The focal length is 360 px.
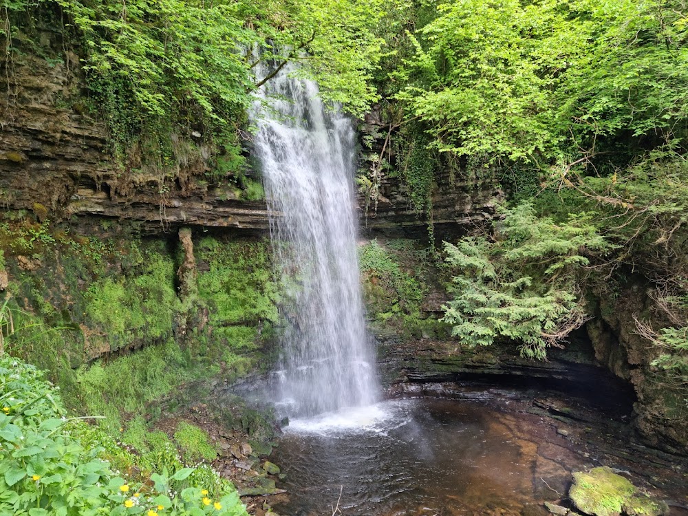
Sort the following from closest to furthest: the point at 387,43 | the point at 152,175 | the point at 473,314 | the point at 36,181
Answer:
the point at 36,181 < the point at 152,175 < the point at 473,314 < the point at 387,43

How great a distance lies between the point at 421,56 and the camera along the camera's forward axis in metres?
9.68

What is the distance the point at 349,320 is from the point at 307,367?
1.71 m

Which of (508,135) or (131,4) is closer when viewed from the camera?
(131,4)

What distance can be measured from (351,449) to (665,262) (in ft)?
22.6

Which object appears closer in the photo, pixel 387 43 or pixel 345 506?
pixel 345 506

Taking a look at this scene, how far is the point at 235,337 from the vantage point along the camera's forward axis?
27.3 ft

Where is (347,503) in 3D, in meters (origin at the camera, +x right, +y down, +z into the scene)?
(0.06, 3.87, 5.70)

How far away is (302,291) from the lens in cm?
944

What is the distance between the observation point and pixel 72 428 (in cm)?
329

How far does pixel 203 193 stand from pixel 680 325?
30.6 ft

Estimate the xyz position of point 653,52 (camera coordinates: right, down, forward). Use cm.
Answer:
(627, -417, 735)

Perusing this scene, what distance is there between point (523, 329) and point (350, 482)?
14.6 feet

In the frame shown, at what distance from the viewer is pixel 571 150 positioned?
28.3 ft

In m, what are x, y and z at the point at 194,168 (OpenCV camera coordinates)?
(-3.18, -1.91, 7.71)

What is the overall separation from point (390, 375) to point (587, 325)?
4.89m

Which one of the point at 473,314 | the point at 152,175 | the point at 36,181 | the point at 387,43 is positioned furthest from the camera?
the point at 387,43

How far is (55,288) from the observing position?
5.61 metres

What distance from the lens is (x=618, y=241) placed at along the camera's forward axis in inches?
286

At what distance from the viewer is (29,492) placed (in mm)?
1773

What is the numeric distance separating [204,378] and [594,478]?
289 inches

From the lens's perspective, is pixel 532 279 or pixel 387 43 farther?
pixel 387 43

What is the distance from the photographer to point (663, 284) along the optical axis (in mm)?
6758
